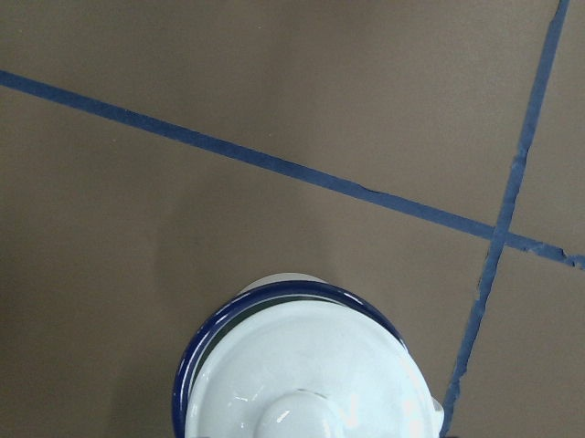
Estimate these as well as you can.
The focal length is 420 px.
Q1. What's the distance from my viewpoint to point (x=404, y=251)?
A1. 293 mm

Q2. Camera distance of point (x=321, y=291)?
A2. 192 mm

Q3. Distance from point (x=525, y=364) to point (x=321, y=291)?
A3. 195 mm

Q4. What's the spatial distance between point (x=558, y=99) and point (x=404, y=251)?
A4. 155 mm

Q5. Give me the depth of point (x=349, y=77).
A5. 293 mm

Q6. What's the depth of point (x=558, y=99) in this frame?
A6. 299 mm

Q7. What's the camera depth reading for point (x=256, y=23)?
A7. 291 mm

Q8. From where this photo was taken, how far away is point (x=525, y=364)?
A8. 296 mm

